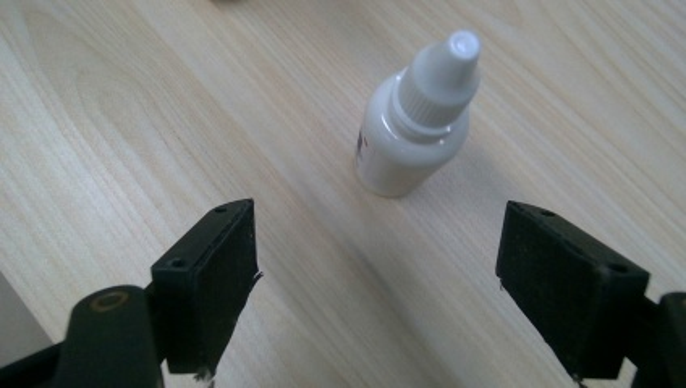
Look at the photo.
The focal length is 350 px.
Input: Camera distance of the surface at column 36, row 152? Answer in millimetres.
Output: 144
Input: Can you tell how far the surface at column 29, row 278 is from the camera? Answer in millimetres.
Output: 136
Input: How far does the surface at column 29, row 278 sit from the surface at column 529, row 278? Answer in millimetres.
Output: 174
Input: Judging from the image, how far is the surface at column 36, row 152 from the surface at column 567, row 264? Answer in millimetres.
Output: 189
Input: How far off is the surface at column 301, row 46 from whoever took this picture? Answer in millimetres.
Output: 158
Input: Can you tell how far the surface at column 529, row 278 is from the camera? Answer in millimetres.
Output: 83
